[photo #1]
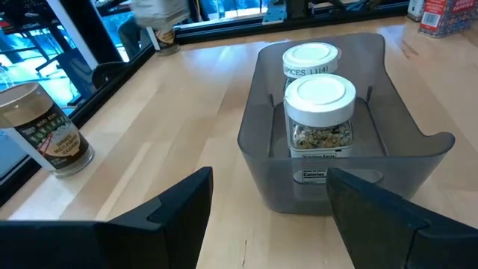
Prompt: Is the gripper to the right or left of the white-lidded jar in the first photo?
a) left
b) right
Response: a

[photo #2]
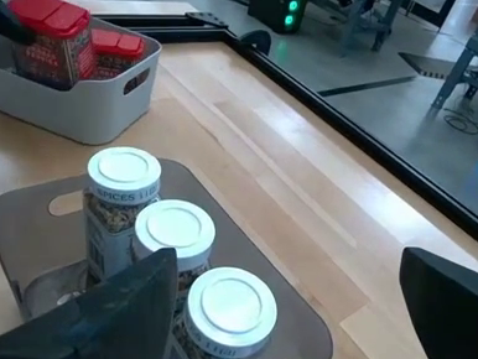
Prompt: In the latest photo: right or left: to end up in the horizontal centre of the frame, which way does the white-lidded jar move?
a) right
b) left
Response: a

